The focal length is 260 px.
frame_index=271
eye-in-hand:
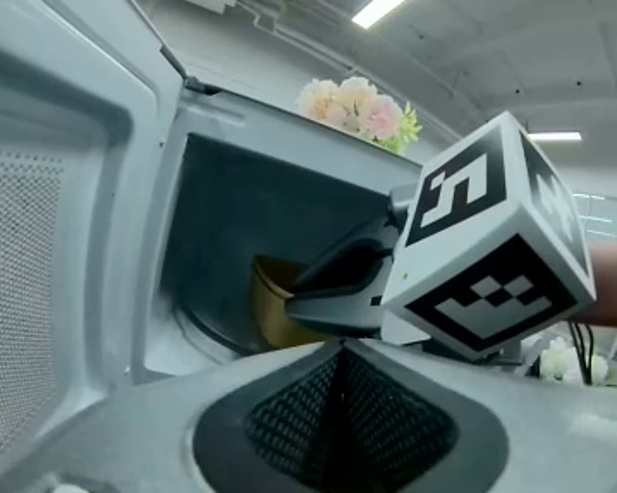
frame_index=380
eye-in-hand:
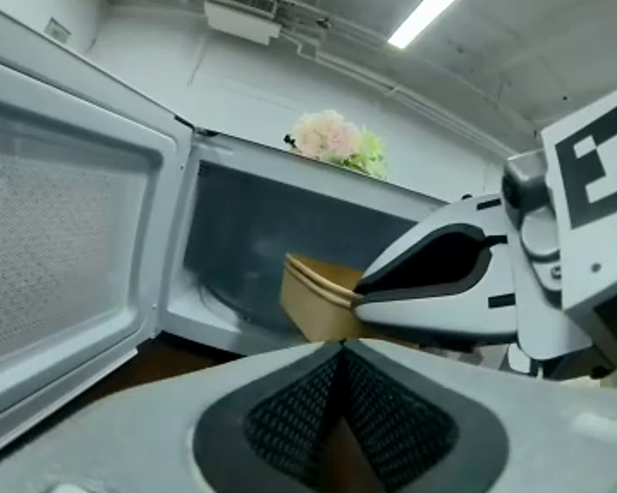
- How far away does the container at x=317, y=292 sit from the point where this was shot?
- 0.21 metres
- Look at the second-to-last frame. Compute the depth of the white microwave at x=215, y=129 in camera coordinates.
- 0.16 metres
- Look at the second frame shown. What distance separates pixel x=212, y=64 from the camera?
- 2.95 metres
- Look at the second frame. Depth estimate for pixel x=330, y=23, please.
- 2.42 metres
